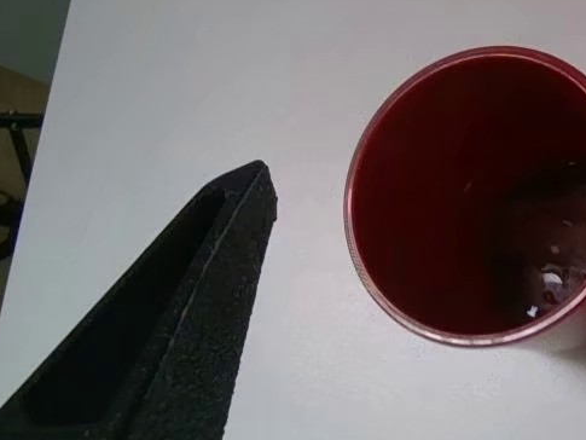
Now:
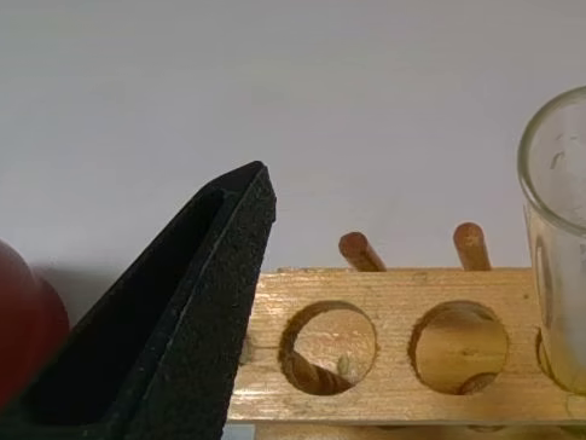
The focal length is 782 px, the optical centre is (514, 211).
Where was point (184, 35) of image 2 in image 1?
out of view
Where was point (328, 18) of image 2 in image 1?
out of view
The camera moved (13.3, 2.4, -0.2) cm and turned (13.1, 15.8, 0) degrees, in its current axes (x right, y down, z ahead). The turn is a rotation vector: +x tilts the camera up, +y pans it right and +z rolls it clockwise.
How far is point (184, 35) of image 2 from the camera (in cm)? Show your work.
Same point in image 1: out of view, so can't triangulate
Depth by eye ≈ 34.0 cm
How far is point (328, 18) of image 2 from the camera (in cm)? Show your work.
Same point in image 1: out of view, so can't triangulate
Depth by eye ≈ 33.9 cm
